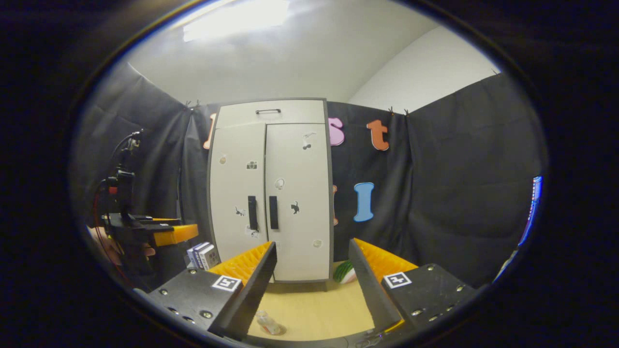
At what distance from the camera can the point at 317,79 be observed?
1987mm

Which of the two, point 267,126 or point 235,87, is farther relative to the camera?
point 235,87

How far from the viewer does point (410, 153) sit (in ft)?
3.50

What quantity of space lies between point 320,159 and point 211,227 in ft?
1.86

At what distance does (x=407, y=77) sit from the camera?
1087 millimetres

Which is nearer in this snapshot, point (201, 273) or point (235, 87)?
point (201, 273)

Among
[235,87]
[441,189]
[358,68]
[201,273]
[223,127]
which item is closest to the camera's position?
[201,273]

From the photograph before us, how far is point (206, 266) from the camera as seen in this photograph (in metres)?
0.57

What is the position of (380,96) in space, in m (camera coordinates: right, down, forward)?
(0.915, -1.198, 1.603)

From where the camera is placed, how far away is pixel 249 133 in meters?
0.60

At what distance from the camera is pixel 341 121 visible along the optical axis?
1031 millimetres

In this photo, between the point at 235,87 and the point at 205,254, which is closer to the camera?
the point at 205,254

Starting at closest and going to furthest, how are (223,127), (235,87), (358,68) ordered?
(223,127)
(358,68)
(235,87)

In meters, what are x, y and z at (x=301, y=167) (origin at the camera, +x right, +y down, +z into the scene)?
(-0.037, -0.044, 0.610)

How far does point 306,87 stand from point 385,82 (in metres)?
1.30

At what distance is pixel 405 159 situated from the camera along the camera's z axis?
1046 millimetres

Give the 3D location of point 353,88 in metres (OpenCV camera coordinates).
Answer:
(0.743, -1.747, 2.196)

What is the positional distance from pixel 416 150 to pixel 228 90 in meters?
2.74

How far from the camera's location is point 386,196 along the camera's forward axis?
1.02 metres

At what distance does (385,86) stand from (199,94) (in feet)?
9.43

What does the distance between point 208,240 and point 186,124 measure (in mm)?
952

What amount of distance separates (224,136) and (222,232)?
46.5 cm

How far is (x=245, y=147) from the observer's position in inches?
23.13
